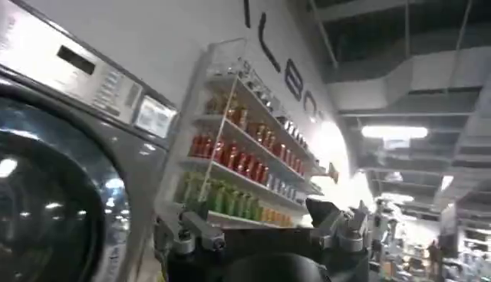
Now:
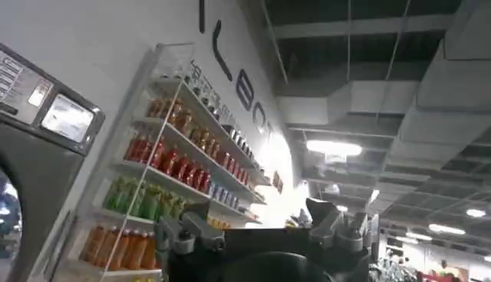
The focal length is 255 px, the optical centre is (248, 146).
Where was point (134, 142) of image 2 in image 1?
[197, 139]
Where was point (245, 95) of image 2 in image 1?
[295, 85]
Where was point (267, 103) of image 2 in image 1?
[317, 92]
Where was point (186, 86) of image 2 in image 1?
[241, 82]
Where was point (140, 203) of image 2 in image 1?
[207, 196]
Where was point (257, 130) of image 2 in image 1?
[309, 120]
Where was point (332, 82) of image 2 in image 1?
[388, 60]
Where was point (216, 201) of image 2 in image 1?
[275, 193]
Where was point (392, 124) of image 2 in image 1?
[466, 99]
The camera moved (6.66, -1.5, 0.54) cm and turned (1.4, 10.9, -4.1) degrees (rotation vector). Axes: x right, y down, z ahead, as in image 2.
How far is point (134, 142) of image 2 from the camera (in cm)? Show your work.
In image 1: (197, 139)
Lens distortion: small
Corrected for the turn = (197, 139) rotated by (-1.4, -10.9, 4.1) degrees = (144, 139)
Disparity in x = 144 − 134 = 10 px
Pixels from centre = 144 − 248 = -104 px
Depth = (focal length × move right − pixels from centre × move ahead) / disparity = (255 × 6.66 − (-104) × 0.54) / 10 = (1698.3 − (-56.16)) / 10 = 1754.46 / 10 = 175.4 cm
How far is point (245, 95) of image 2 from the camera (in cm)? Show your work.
In image 1: (295, 85)
Lens distortion: small
Corrected for the turn = (295, 85) rotated by (-1.4, -10.9, 4.1) degrees = (250, 94)
Disparity in x = 250 − 245 = 5 px, too small to triangulate
Depth ≈ 390.8 cm
